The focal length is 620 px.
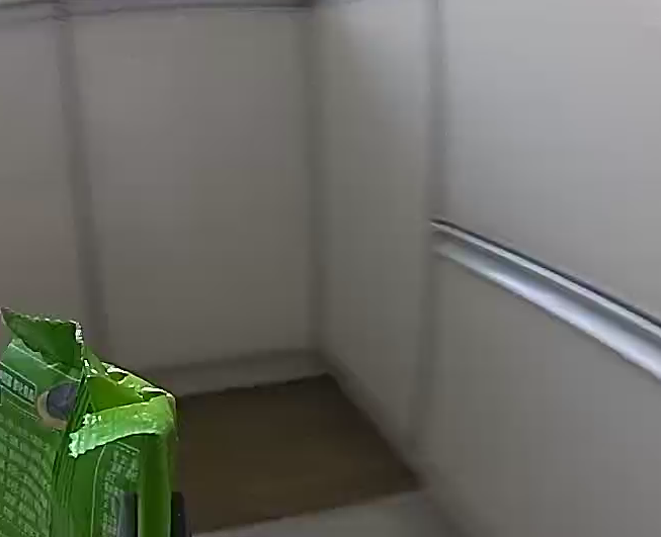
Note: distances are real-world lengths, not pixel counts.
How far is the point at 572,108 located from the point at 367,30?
1.369ft

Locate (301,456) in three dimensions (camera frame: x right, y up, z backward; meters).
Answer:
(-0.042, -0.306, -0.993)

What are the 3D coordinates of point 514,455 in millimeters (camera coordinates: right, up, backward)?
(212, -194, -650)

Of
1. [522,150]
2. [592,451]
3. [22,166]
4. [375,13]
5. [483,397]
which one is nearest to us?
[592,451]

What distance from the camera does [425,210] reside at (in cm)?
79.6

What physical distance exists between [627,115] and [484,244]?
0.822 ft

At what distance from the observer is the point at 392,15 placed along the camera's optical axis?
0.787 metres

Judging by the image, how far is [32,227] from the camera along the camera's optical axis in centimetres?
94.3

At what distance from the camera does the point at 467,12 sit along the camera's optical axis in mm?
637

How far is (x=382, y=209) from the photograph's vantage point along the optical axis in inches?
35.98

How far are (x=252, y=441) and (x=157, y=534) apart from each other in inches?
38.47

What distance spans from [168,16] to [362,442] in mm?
779

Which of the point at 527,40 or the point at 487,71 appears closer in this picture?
the point at 527,40

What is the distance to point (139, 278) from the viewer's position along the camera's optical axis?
1.040 metres

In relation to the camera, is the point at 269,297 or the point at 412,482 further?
the point at 269,297

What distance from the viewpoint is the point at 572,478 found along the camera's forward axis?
0.556 metres

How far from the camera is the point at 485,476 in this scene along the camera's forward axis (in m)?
0.707

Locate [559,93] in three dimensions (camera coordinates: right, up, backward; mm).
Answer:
(216, 162, -534)

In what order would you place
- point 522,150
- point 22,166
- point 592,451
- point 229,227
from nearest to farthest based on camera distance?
1. point 592,451
2. point 522,150
3. point 22,166
4. point 229,227

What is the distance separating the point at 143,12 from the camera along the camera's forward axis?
0.929 metres

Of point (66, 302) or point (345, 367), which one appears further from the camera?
point (345, 367)

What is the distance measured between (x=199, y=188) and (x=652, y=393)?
2.599ft

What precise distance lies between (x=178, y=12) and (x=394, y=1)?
378mm
